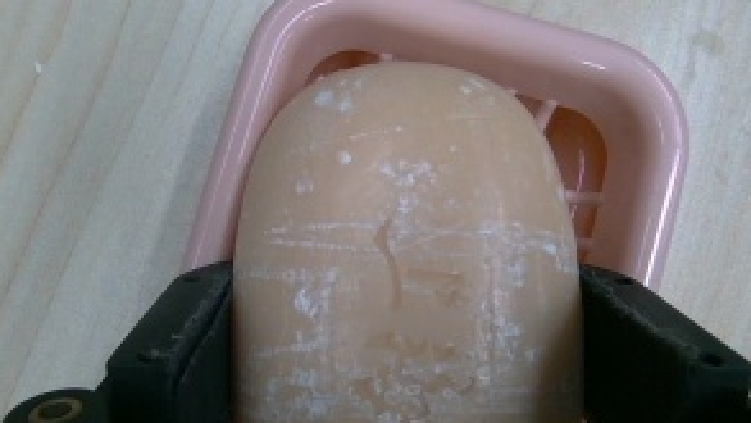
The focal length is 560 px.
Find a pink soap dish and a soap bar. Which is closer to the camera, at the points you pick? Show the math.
Pink soap dish: at (352, 19), depth ≈ 10.7 cm
Soap bar: at (408, 298), depth ≈ 7.5 cm
Depths: 7.5 < 10.7
Closer to the camera: soap bar
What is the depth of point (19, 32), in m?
0.134
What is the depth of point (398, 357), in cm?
7.4
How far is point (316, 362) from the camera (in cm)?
7.5
